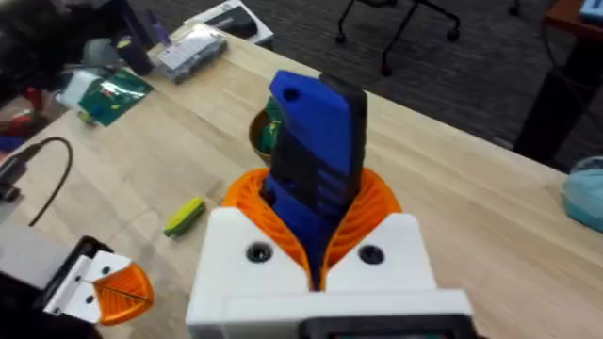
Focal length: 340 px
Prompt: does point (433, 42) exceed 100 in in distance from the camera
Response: no

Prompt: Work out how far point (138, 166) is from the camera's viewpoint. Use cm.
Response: ~79.7 cm

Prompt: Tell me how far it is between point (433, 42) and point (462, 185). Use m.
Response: ~1.764 m

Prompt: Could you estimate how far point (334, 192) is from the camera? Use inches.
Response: ~6.8 in

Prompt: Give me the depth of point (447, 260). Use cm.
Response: ~54.8 cm

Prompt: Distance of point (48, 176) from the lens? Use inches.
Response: ~32.3 in

